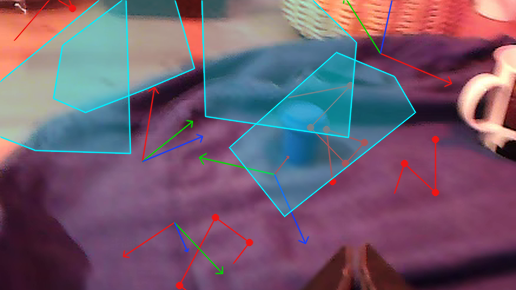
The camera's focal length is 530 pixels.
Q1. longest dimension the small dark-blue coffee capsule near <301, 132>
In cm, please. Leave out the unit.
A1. 4.9

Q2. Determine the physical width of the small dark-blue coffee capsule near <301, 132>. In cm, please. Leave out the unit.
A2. 3.0

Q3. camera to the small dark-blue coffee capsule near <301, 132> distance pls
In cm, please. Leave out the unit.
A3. 39.1

